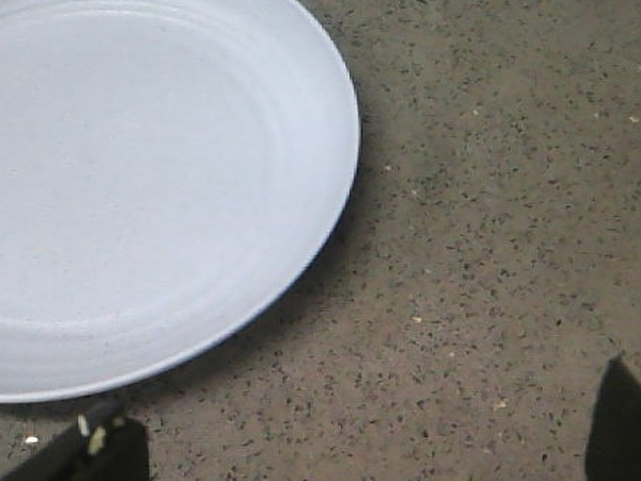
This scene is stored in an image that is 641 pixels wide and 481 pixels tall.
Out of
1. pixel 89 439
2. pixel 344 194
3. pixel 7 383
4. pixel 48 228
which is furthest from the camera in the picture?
pixel 48 228

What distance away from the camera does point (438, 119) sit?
1.064 ft

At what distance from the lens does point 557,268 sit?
0.925ft

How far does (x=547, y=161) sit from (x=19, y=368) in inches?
8.87

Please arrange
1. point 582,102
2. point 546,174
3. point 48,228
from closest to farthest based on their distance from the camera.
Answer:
point 48,228, point 546,174, point 582,102

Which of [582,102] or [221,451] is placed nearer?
[221,451]

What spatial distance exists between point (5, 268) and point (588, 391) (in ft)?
0.726

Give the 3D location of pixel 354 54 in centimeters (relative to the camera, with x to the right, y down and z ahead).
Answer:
(1.7, -9.0, 34.6)

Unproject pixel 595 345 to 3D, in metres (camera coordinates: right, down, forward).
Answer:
(0.103, 0.039, 0.264)

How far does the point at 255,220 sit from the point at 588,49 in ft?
0.623

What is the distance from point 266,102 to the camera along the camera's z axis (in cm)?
31.9

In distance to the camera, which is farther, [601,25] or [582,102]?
[601,25]

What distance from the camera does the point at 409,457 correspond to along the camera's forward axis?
241 millimetres

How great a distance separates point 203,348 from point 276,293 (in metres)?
0.030

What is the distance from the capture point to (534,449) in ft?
0.796

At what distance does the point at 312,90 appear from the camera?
0.308 metres

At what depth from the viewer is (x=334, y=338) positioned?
0.265 m

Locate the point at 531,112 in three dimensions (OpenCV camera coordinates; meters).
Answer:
(0.097, -0.059, 0.327)

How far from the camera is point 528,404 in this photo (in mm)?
251

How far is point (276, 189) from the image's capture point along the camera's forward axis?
29.5cm

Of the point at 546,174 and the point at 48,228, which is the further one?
the point at 546,174

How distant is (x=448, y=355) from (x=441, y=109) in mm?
123

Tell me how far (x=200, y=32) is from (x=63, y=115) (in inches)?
2.88
